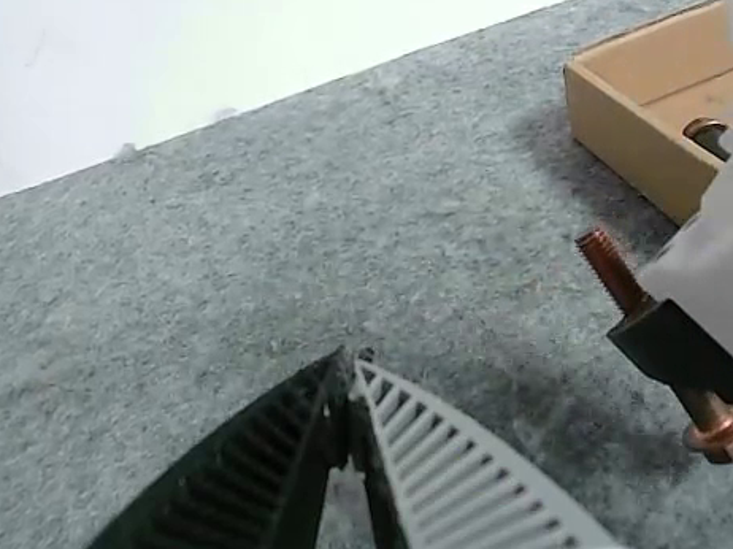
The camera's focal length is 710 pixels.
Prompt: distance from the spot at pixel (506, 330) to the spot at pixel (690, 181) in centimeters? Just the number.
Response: 8.8

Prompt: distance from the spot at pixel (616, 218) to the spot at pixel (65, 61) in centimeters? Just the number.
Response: 30.8

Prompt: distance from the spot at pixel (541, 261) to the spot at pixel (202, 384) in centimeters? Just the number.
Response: 14.5

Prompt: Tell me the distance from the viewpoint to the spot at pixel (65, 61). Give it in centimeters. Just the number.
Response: 40.5

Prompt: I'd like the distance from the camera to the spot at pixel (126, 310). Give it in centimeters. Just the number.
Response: 33.1

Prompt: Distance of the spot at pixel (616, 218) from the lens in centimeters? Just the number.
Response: 29.9

